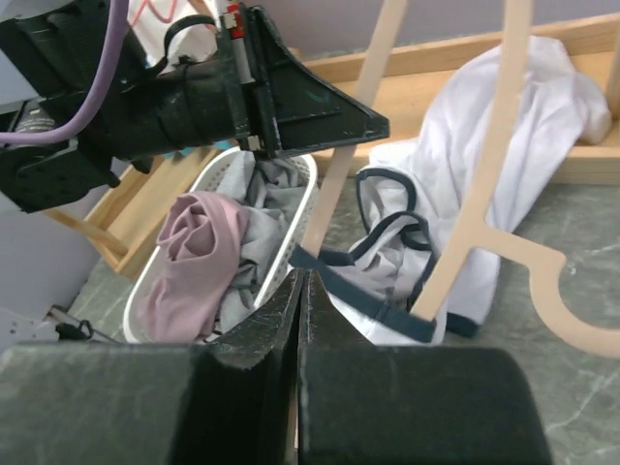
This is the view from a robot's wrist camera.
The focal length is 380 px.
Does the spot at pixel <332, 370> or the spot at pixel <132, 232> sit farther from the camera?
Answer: The spot at pixel <132, 232>.
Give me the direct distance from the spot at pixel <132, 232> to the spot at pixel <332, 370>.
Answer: 87.0 centimeters.
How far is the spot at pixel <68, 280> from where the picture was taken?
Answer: 82.7 centimeters.
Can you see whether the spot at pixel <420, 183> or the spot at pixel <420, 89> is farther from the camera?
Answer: The spot at pixel <420, 89>.
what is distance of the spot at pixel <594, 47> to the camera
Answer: 52.5 centimeters.
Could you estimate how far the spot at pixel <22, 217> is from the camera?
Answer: 74.3 centimeters.
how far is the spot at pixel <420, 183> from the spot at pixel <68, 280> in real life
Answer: 77.4 centimeters.
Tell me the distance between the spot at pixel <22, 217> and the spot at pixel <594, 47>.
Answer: 101.8 centimeters.
